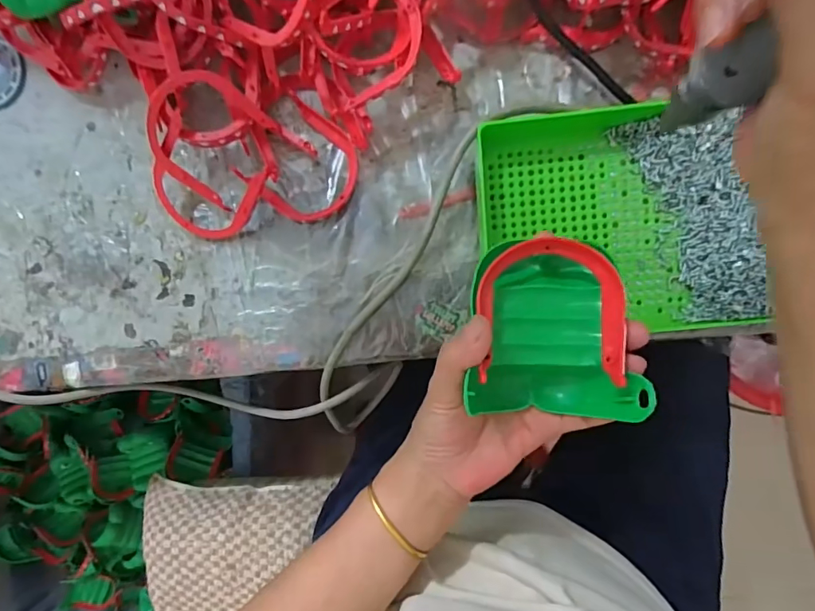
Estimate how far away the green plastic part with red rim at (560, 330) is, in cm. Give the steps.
Opposite edges: (463, 392), (655, 392)
True span ≈ 10.6 cm
Apparent span = 655 - 463 = 192 px
Focal length ≈ 480 px
Depth = focal length × true span / apparent span = 480 × 10.6 / 192 = 26.5 cm
